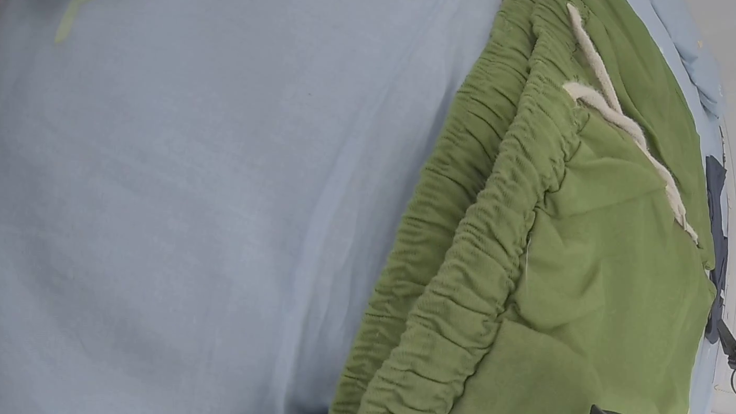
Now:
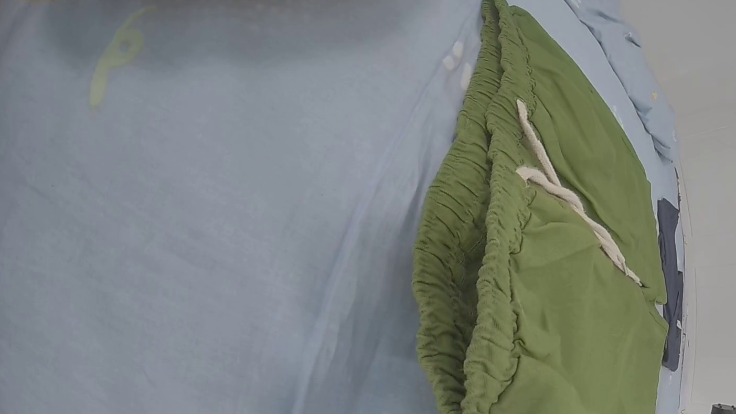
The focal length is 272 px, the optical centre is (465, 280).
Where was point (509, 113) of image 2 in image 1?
[559, 18]
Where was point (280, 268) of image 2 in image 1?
[249, 192]
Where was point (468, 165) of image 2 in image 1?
[507, 72]
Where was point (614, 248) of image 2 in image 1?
[676, 197]
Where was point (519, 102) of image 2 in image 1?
[571, 7]
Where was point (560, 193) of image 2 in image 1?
[619, 122]
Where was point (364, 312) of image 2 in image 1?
[368, 253]
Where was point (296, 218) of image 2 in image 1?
[272, 124]
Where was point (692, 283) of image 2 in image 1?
[734, 251]
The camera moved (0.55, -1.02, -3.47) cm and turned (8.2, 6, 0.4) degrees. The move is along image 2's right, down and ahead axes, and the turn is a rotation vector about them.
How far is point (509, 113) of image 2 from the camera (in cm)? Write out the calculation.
Match in image 1: (559, 18)
Lens distortion: too large to triangulate
Depth: about 15.4 cm
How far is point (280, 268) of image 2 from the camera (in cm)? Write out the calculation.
Match in image 1: (249, 192)
Lens distortion: too large to triangulate
Depth: about 8.9 cm
